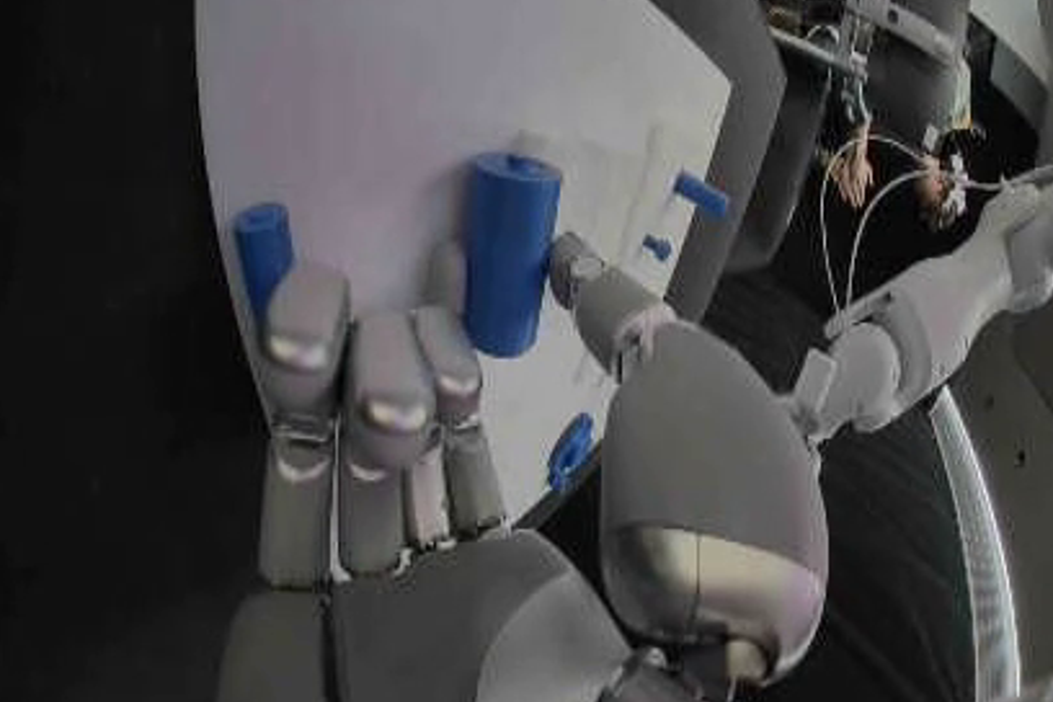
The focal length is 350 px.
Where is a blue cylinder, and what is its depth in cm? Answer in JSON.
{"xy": [512, 200], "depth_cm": 11.4}
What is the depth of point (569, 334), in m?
0.24
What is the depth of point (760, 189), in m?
1.09
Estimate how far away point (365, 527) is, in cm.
8.2
